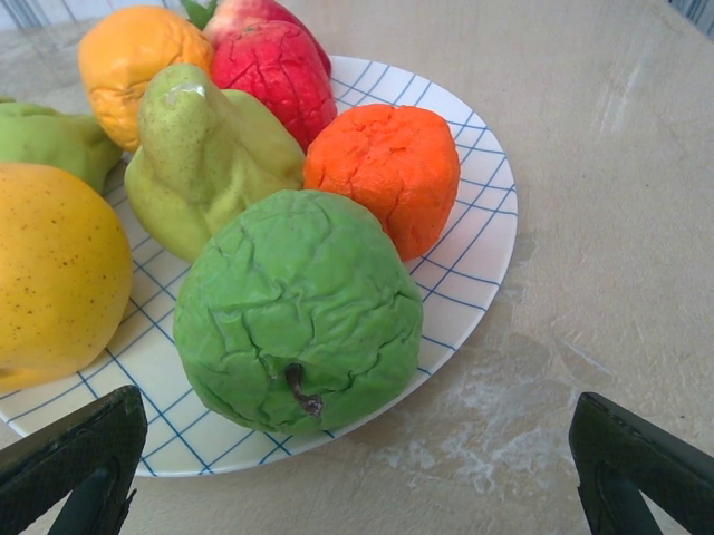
The camera sees the plate at pixel (x=474, y=251) at a depth of 7 inches.
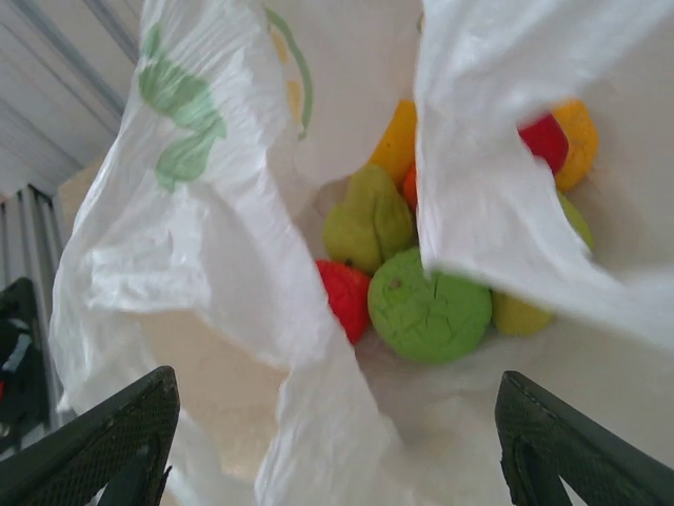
The camera sees the fruits at pixel (x=427, y=315) at a depth of 9 inches.
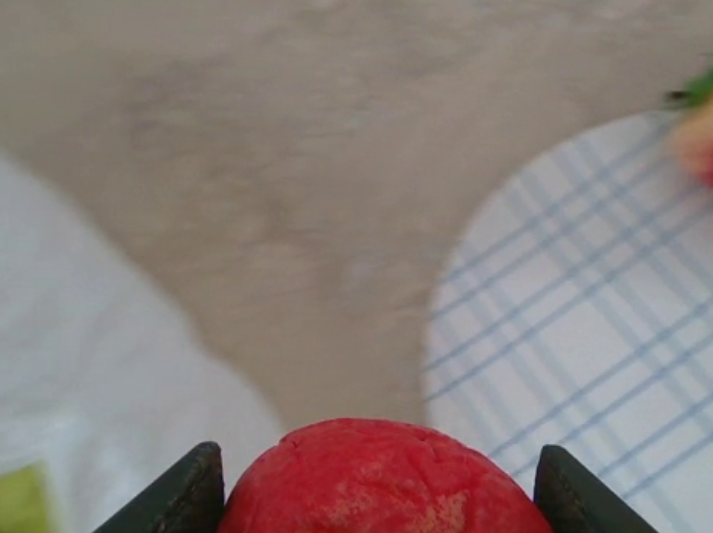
The camera sees pixel (x=322, y=233) at a depth of 13 inches.
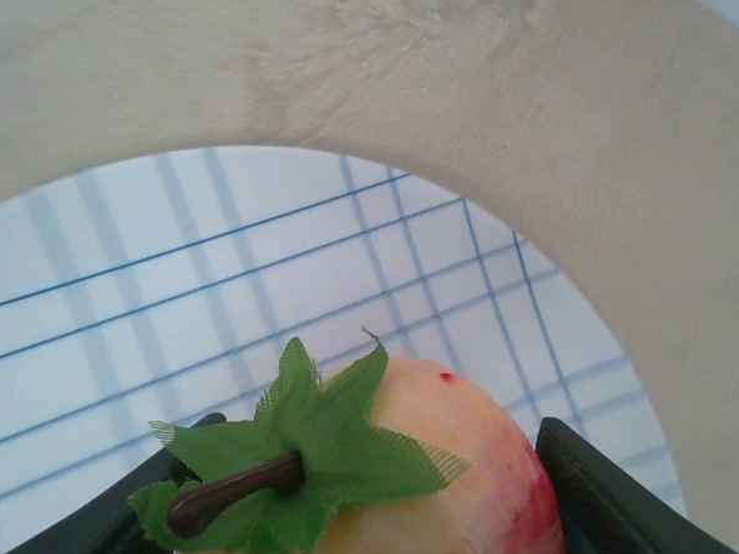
The camera sees pixel (x=708, y=79) at a depth of 8 inches.
